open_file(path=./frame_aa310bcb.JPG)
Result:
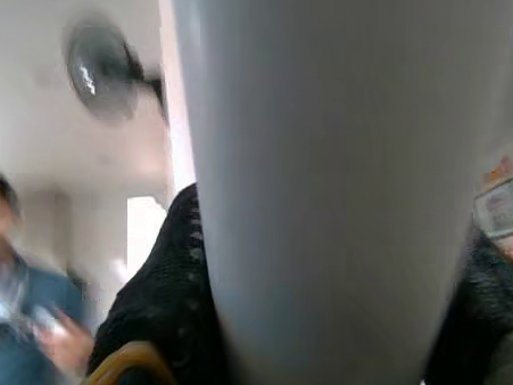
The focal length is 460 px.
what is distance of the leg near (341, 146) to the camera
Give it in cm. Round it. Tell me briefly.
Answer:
Estimated at 6 centimetres.
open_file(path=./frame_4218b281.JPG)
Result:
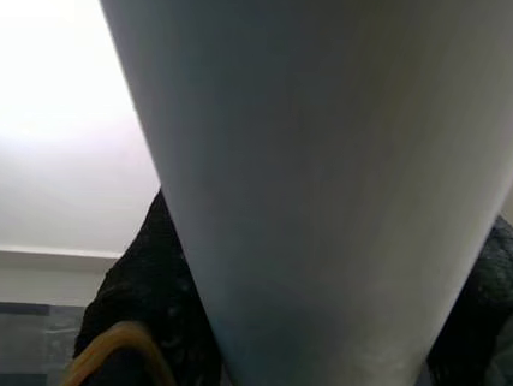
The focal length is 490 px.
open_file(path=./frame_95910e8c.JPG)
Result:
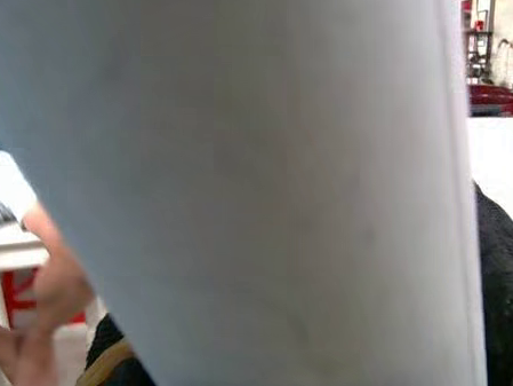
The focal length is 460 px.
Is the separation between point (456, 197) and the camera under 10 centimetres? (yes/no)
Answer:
yes
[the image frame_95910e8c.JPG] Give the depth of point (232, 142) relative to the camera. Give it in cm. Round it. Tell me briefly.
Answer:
5 centimetres, roughly.
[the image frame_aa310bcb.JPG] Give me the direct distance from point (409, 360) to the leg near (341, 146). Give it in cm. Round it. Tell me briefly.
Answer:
About 3 centimetres apart.
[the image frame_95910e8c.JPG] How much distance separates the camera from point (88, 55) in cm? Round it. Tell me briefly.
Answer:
Roughly 5 centimetres from the viewpoint.
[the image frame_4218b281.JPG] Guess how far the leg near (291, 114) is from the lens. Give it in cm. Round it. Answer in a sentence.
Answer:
Its depth is about 5 centimetres.
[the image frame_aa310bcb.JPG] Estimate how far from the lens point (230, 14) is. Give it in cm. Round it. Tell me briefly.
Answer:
About 6 centimetres.
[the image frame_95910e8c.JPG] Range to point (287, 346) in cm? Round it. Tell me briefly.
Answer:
Somewhere near 6 centimetres.
